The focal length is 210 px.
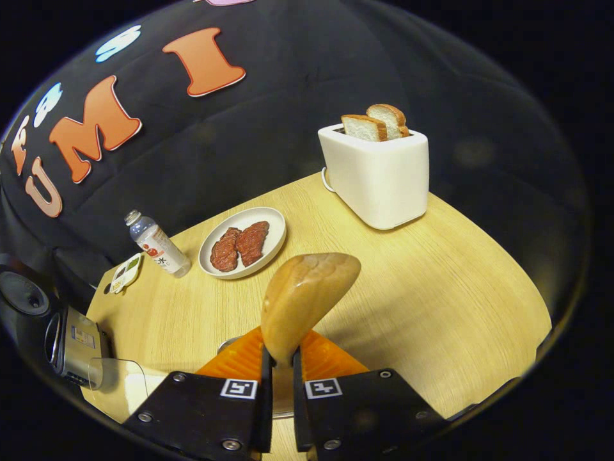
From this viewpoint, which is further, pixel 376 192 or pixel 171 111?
pixel 171 111

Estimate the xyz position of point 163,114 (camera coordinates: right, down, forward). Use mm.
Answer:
(-368, -362, 365)

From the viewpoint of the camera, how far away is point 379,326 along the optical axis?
0.676 ft

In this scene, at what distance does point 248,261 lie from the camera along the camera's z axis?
337 mm

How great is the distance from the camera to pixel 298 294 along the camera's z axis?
0.078 meters

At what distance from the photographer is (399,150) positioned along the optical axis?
0.220 m

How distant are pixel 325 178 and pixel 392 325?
44.9 centimetres

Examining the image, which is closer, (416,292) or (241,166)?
(416,292)

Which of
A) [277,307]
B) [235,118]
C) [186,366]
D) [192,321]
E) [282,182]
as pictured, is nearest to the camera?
[277,307]

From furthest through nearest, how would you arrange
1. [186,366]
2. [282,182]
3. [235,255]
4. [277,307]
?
[282,182]
[235,255]
[186,366]
[277,307]

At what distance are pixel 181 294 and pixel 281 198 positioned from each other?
0.362 m

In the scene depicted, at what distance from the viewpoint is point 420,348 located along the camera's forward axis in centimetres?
16.5

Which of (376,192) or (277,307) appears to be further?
(376,192)

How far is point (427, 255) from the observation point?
26.2cm

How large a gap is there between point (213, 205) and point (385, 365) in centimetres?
62.6

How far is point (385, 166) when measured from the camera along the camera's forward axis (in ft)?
0.761

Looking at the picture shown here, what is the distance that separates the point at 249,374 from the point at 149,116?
647 millimetres

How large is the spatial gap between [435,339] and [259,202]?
1.724 ft

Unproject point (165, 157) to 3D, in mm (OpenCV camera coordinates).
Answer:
(-390, -241, 447)

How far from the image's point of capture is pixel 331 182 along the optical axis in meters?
0.427

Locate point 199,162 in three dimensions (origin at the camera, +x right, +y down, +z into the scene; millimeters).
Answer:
(-298, -222, 494)

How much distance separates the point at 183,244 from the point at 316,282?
544mm

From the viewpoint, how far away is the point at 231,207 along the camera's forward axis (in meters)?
0.619
